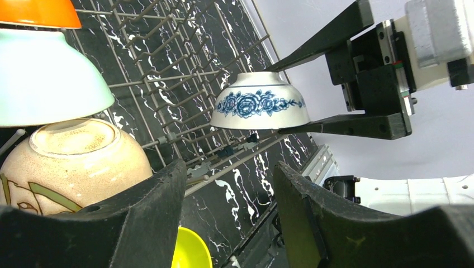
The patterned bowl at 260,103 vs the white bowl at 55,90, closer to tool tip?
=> the patterned bowl
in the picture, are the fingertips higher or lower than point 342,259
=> higher
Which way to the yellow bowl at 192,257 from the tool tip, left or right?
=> left
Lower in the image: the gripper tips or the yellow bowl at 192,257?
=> the yellow bowl at 192,257
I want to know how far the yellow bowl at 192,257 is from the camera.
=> about 32.6 centimetres
